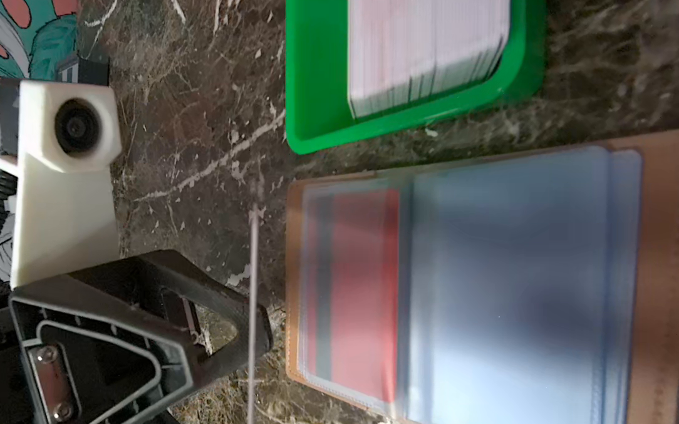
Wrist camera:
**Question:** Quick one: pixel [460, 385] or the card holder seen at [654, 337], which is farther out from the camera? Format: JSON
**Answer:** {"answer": "pixel [460, 385]"}

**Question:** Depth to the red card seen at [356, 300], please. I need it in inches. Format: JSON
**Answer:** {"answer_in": 7.7}

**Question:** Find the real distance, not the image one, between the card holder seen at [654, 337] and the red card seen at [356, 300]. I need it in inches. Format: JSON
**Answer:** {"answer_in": 3.8}

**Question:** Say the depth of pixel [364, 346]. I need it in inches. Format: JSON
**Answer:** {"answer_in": 7.6}

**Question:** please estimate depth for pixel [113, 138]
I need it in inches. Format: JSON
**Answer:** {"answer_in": 6.0}

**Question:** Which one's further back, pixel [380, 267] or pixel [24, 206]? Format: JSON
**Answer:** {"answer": "pixel [380, 267]"}

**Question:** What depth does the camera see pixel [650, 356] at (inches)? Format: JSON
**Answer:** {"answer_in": 5.6}

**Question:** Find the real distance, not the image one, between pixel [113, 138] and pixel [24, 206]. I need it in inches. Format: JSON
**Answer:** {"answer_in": 1.6}

